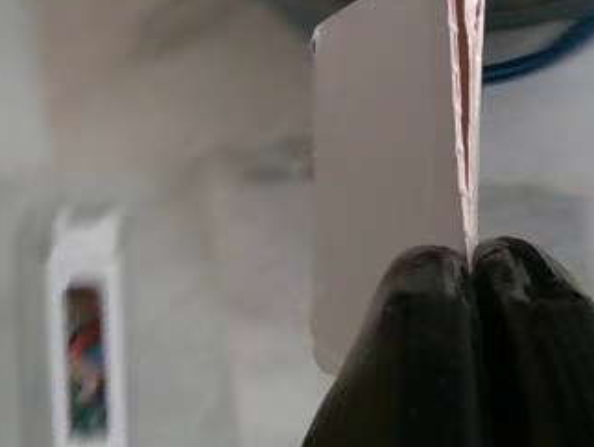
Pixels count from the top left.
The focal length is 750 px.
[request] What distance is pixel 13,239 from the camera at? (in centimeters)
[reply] about 71.2 centimeters
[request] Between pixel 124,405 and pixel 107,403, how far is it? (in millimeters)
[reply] about 14 millimeters
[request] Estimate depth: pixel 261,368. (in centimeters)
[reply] about 66.1 centimeters
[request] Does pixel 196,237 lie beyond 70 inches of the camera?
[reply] no
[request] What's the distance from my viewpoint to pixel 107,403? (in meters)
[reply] about 0.666 meters
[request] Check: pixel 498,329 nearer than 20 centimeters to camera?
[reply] yes
